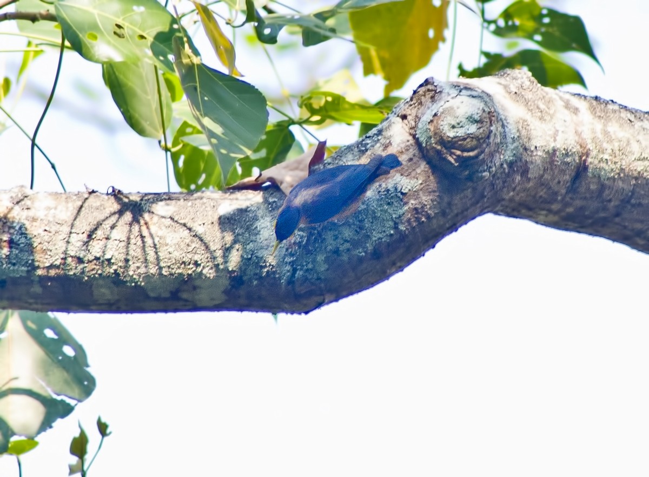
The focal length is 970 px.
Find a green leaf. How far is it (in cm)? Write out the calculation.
Location: (222, 109)
Endpoints: (179, 41), (250, 152)
Apparent size = √((250 − 179)² + (152 − 41)²) = 132 px
Actual size ≈ 11.2 cm
Distance from the camera = focal length × actual size ÷ apparent size = 970 × 11.2 ÷ 132 = 82.3 cm
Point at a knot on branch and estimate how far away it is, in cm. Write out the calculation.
Location: (457, 135)
Endpoints: (443, 169), (471, 96)
Apparent size = √((471 − 443)² + (169 − 96)²) = 78 px
Actual size ≈ 6.5 cm
Distance from the camera = focal length × actual size ÷ apparent size = 970 × 6.5 ÷ 78 = 80.8 cm
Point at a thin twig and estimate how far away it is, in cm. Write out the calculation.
Location: (46, 108)
Endpoints: (29, 187), (61, 30)
Apparent size = √((61 − 29)² + (187 − 30)²) = 160 px
Actual size ≈ 14.7 cm
Distance from the camera = focal length × actual size ÷ apparent size = 970 × 14.7 ÷ 160 = 89.1 cm
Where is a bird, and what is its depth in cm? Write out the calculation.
Location: (328, 194)
Endpoints: (275, 226), (396, 155)
Apparent size = √((396 − 275)² + (226 − 155)²) = 140 px
Actual size ≈ 11.9 cm
Distance from the camera = focal length × actual size ÷ apparent size = 970 × 11.9 ÷ 140 = 82.5 cm
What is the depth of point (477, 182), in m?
0.827
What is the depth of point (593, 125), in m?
0.937
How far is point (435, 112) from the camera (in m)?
0.817
